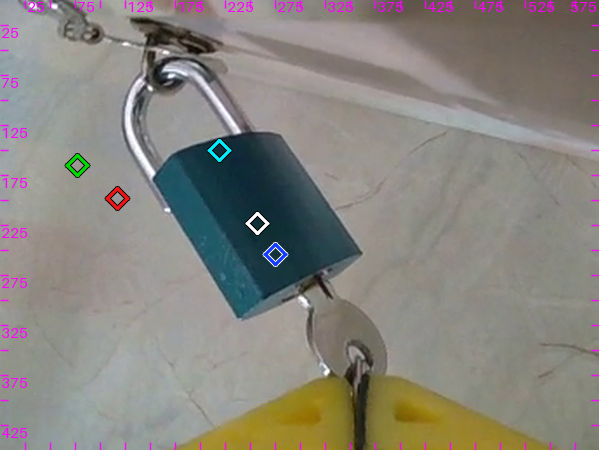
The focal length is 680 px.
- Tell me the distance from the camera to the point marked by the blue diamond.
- 0.098 m
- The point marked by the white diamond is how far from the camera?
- 0.100 m
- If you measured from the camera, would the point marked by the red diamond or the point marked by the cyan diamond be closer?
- the point marked by the cyan diamond
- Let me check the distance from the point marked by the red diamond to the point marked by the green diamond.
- 0.062 m
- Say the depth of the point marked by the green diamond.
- 0.325 m
